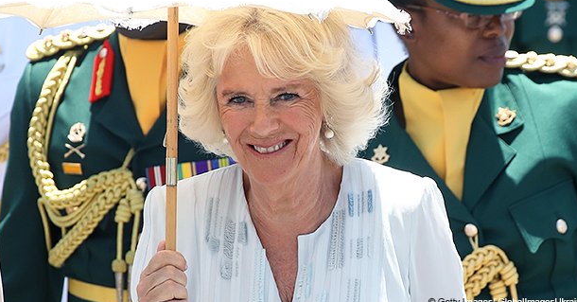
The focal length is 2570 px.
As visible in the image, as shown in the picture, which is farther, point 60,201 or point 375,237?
point 60,201

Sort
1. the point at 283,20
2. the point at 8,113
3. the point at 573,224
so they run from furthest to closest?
the point at 8,113 > the point at 573,224 > the point at 283,20

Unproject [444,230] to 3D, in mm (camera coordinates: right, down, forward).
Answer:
(378, 193, 6238)

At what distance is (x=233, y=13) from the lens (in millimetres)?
6000

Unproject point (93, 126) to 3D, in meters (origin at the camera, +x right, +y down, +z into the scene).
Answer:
(-0.64, -0.08, 8.44)

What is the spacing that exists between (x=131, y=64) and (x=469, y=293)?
137 cm

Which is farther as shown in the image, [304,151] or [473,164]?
[473,164]

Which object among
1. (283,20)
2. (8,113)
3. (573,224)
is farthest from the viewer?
(8,113)

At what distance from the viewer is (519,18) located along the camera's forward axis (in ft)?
34.0

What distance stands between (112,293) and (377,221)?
7.47 ft

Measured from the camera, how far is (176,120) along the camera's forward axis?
19.4 ft

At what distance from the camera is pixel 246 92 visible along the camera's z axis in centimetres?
593

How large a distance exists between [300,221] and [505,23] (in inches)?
79.0

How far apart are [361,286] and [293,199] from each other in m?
0.33

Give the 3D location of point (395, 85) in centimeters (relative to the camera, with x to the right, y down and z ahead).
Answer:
(36, -22, 860)

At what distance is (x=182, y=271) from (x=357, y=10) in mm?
847

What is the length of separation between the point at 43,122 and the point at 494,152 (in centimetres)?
150

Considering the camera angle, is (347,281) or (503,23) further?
(503,23)

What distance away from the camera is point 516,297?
26.4 feet

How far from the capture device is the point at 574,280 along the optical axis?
8.12m

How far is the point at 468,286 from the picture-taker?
26.5ft

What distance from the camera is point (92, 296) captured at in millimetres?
8429

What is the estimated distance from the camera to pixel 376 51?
6.59 meters
